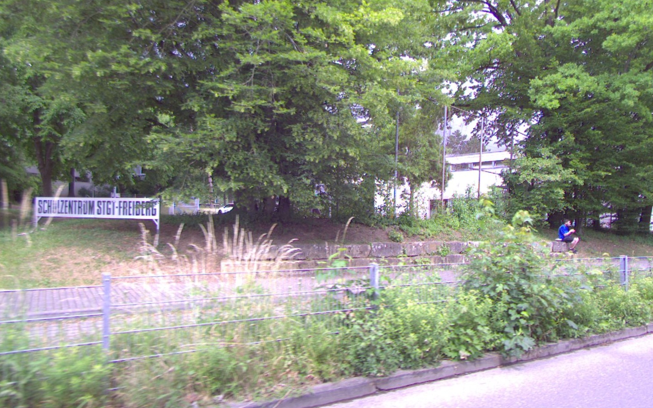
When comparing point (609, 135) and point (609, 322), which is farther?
point (609, 135)

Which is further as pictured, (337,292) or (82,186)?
(82,186)

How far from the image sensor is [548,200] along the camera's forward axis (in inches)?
700

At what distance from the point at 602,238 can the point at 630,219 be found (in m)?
3.98

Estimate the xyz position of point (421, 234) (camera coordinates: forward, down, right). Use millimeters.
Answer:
(13916, 913, 2921)

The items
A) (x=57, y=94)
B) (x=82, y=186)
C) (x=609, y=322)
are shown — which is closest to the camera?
(x=609, y=322)

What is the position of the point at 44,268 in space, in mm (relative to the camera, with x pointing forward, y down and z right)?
(9089, 1287, -5850)

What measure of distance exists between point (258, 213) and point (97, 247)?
14.0 ft

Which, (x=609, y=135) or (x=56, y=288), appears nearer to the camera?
(x=56, y=288)

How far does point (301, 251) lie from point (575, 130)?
1496 centimetres

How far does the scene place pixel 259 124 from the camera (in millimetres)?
10338

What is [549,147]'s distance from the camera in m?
19.0

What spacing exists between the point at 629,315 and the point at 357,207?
7.13 m

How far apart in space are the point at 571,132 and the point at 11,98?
20838mm

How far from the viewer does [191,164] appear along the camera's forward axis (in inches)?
471

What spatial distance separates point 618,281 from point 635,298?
53 cm

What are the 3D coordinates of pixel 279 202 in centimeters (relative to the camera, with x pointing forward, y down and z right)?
(1574, -4, -166)

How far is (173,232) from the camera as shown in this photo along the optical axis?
38.1 feet

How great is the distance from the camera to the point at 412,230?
46.2 ft

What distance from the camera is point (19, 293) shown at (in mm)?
7185

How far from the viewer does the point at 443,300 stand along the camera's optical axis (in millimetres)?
5471

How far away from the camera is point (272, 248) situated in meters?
10.7

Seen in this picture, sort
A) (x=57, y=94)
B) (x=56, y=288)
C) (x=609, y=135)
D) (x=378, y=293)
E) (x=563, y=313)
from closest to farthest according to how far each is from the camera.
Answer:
(x=378, y=293)
(x=563, y=313)
(x=56, y=288)
(x=57, y=94)
(x=609, y=135)
